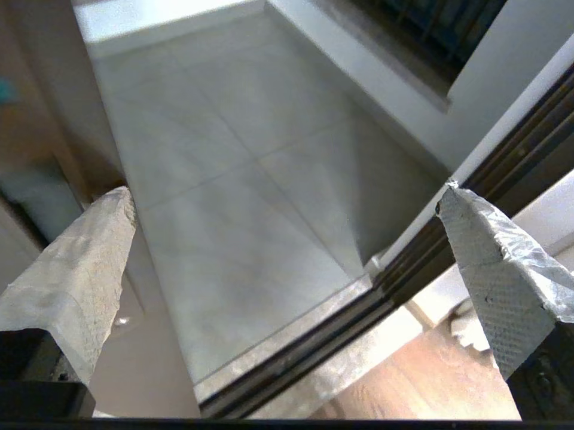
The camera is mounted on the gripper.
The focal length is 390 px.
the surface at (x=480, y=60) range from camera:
131 centimeters
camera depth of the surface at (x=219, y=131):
155 centimeters
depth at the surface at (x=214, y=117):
158 centimeters
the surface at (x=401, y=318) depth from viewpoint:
129 centimeters
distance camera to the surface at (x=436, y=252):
106 centimeters
